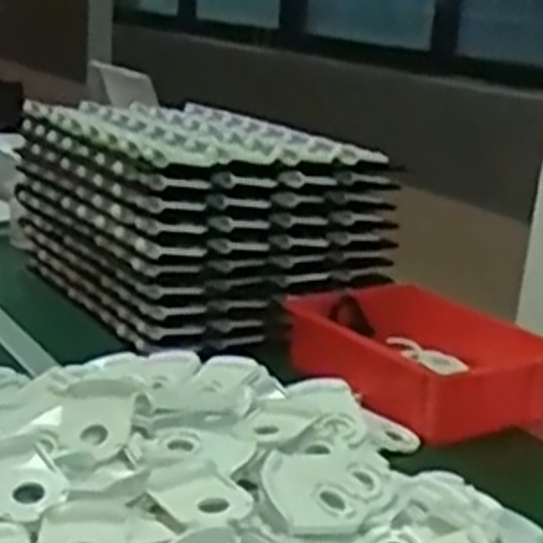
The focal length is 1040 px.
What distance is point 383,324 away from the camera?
141.1cm

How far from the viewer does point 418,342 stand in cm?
143.7

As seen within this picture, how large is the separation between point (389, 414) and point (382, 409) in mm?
14

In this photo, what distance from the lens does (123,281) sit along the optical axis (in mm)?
1316

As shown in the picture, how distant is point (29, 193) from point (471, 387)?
0.823 metres

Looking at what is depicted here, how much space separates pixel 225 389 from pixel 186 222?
36.9 cm

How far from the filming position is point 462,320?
1.426 metres

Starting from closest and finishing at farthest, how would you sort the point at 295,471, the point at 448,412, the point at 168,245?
the point at 295,471 → the point at 448,412 → the point at 168,245

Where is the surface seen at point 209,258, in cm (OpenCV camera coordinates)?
(-7.7, -1.6, 128.9)

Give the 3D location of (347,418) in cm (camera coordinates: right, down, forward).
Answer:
(6.9, 13.3, 93.5)

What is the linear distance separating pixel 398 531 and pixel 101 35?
1.836m

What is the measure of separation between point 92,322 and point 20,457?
72.9 cm

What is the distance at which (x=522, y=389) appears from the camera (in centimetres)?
116.3

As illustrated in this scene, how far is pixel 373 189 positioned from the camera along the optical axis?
141.2cm

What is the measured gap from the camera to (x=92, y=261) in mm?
1448

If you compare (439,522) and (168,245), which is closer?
(439,522)

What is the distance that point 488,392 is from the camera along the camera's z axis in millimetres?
1149

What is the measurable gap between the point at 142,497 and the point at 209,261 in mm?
568

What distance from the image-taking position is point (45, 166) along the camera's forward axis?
1.530 metres

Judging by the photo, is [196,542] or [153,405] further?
[153,405]

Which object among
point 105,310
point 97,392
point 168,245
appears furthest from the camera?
point 105,310

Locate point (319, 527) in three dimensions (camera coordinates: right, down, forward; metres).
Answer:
(0.035, 0.186, 0.744)

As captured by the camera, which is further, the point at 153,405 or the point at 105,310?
the point at 105,310
